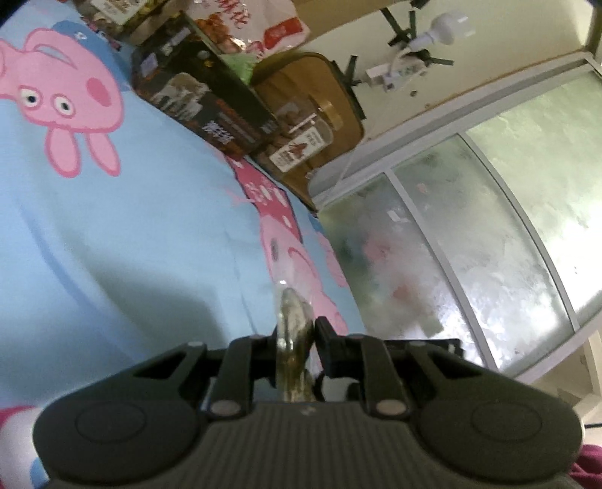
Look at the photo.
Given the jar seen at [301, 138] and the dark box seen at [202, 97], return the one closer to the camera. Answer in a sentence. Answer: The dark box sits closer.
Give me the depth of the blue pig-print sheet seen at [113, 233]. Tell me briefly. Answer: Maybe 126 millimetres.
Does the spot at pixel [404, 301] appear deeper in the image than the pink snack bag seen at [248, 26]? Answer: yep
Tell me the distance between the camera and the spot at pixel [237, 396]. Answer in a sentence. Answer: The camera is 63 millimetres from the spot at pixel [237, 396].
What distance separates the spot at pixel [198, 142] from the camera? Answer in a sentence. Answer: The depth is 279 millimetres.
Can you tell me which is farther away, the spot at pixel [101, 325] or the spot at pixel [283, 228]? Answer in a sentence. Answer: The spot at pixel [283, 228] is the more distant one.
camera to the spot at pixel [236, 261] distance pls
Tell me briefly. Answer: Somewhere near 239 millimetres.
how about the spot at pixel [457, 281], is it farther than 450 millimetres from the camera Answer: yep
